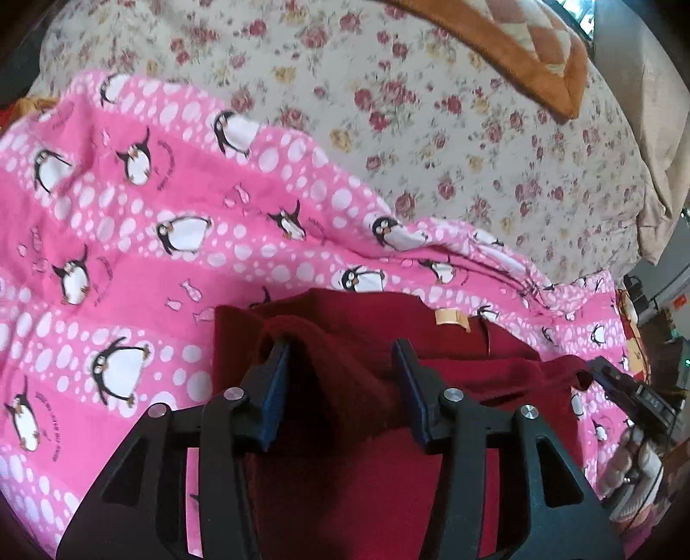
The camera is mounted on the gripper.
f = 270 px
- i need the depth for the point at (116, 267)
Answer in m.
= 0.173
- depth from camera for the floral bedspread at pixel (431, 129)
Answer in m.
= 0.261
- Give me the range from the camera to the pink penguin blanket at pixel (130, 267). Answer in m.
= 0.179
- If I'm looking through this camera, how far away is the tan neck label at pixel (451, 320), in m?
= 0.270
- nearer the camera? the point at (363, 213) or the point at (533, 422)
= point at (533, 422)
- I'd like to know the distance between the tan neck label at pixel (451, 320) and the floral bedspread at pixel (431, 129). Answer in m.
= 0.220
